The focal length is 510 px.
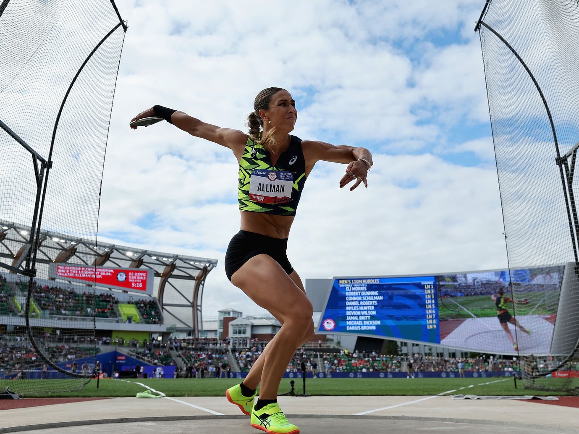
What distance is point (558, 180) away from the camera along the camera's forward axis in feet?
32.6

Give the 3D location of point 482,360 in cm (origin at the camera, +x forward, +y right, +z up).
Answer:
(3595, 1381, -1027)

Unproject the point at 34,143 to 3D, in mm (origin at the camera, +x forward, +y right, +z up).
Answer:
(9066, -4450, 1288)

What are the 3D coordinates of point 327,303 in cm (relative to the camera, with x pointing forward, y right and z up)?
(3713, 281, -629)

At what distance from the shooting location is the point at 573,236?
949 centimetres

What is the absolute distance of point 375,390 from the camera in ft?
51.2

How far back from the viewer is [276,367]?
3.19 m

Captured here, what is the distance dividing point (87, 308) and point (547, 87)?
2905 centimetres

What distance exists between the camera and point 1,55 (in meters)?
6.89

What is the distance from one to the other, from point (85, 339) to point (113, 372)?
13.7 meters

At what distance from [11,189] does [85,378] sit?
4.82 metres

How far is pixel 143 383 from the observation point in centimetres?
2077

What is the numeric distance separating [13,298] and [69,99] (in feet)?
15.7

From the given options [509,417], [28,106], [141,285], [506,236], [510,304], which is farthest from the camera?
[141,285]

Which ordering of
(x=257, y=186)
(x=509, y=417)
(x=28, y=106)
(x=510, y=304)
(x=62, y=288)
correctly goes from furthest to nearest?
(x=510, y=304)
(x=62, y=288)
(x=28, y=106)
(x=509, y=417)
(x=257, y=186)

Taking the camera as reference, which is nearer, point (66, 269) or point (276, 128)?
point (276, 128)

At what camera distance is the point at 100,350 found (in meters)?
35.4

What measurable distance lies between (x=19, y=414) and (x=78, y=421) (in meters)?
1.55

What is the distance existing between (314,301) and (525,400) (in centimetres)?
3397

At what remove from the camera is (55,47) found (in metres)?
8.28

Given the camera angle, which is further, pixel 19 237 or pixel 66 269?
pixel 66 269

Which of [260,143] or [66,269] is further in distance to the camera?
[66,269]

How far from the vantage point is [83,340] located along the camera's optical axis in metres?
19.9
